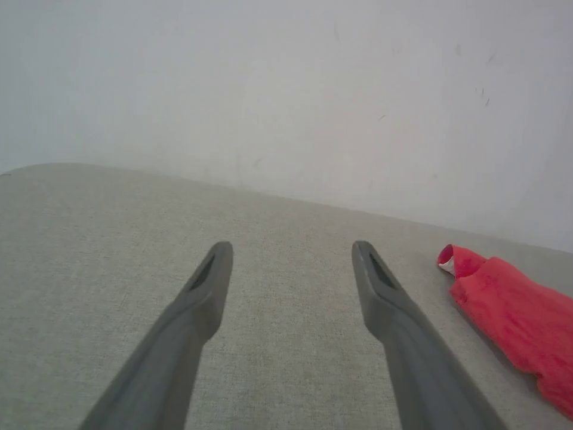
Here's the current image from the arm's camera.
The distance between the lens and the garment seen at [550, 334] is 0.213 m.
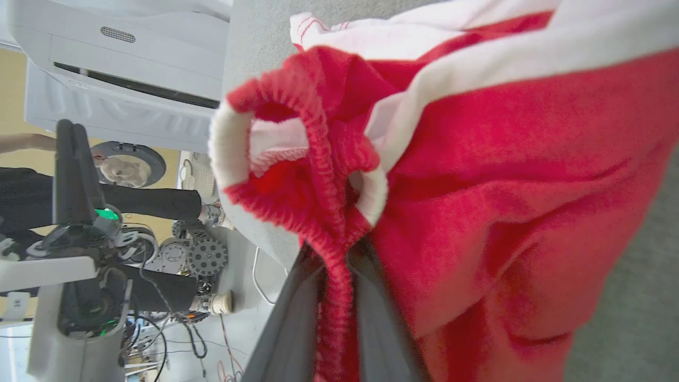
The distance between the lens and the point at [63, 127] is 0.208 m.
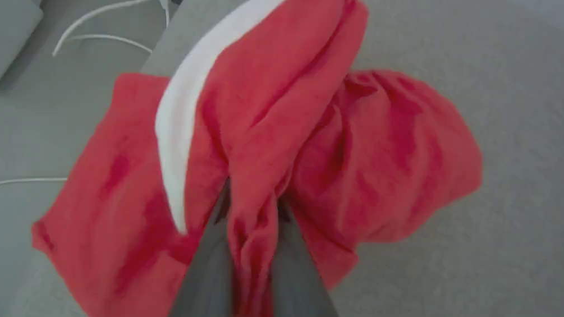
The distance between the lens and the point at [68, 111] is 0.505 m.
